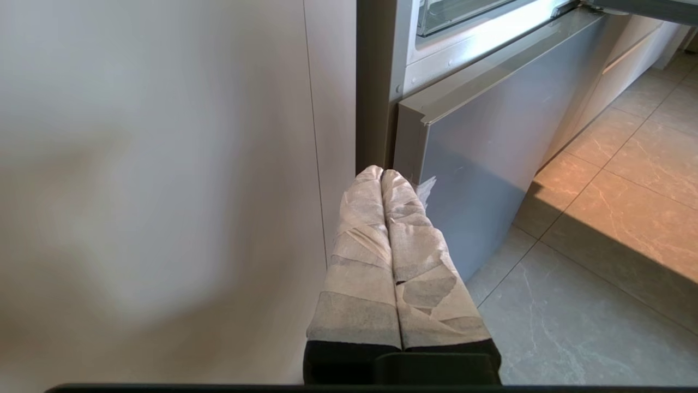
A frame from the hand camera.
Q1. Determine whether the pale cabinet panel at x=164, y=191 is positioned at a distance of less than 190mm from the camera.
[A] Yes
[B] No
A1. [B] No

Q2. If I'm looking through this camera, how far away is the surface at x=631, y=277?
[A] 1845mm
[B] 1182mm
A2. [B] 1182mm

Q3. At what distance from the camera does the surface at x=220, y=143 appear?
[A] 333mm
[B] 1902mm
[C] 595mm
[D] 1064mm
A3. [A] 333mm

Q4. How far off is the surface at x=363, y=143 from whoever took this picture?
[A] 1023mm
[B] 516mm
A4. [B] 516mm

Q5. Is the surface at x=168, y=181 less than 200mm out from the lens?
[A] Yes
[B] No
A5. [B] No

